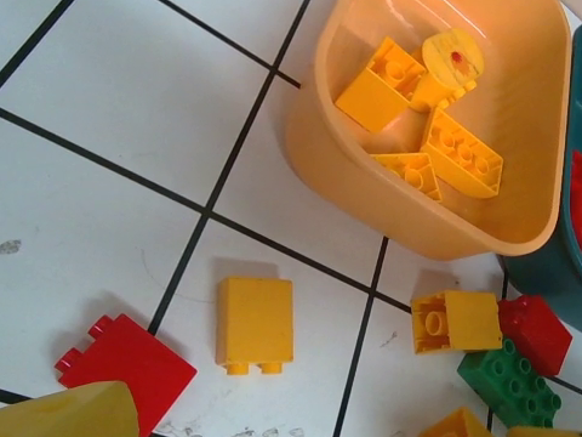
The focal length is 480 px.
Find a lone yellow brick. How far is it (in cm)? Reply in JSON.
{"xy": [255, 319], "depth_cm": 21.4}
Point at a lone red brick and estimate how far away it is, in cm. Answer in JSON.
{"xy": [126, 370], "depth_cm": 18.2}
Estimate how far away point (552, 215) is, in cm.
27.0
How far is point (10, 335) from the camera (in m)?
0.178
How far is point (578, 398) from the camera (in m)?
0.336
